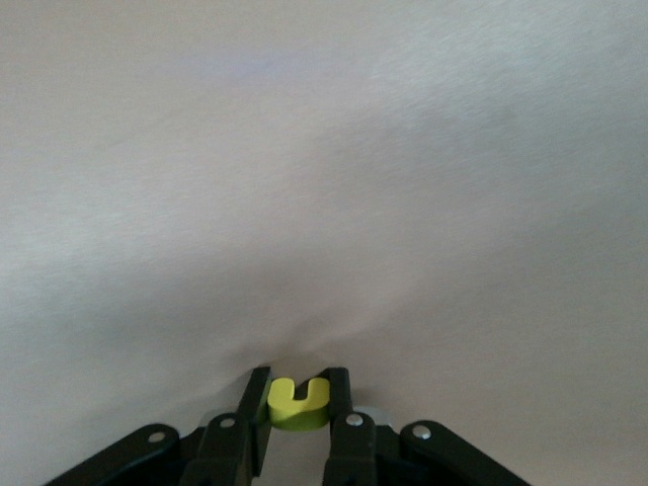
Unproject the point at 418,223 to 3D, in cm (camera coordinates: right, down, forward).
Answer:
(3.6, -0.8, 15.2)

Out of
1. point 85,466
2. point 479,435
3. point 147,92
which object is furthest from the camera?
point 479,435

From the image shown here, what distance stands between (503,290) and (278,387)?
9.6 cm

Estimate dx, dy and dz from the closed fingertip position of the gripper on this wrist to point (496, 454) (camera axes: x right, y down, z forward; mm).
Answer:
(83, 30, 2)

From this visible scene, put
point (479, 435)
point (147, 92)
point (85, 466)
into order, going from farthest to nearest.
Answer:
point (479, 435) > point (147, 92) > point (85, 466)

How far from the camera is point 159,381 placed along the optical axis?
0.525 feet

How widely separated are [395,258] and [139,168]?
0.104 m

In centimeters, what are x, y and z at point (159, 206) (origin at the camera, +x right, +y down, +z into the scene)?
(-6.4, -1.5, 15.0)

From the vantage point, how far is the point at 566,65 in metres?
0.145

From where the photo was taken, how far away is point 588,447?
0.543 ft

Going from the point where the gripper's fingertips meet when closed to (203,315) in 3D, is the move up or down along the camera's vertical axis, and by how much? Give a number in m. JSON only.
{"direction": "up", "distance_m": 0.031}

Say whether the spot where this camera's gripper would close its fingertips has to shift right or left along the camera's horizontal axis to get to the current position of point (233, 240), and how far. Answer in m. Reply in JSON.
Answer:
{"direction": "left", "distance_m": 0.025}

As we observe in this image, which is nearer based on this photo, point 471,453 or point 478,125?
point 471,453

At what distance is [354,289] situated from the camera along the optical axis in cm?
15.5

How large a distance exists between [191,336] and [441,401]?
0.106 m

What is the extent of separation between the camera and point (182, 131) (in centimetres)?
14.6

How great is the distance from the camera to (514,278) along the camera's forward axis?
15.5 cm

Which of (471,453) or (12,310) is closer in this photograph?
(471,453)

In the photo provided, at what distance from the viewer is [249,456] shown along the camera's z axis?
117 mm

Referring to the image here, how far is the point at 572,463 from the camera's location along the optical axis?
6.55 inches

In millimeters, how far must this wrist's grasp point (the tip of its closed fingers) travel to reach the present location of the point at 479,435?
78

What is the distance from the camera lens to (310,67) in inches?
5.67

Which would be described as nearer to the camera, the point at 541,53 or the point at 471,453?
the point at 471,453

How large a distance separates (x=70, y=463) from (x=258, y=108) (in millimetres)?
167

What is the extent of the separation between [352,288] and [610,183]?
10.8 cm

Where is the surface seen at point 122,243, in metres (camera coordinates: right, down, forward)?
(-0.080, 0.000, 0.152)

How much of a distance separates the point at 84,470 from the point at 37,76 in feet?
0.443
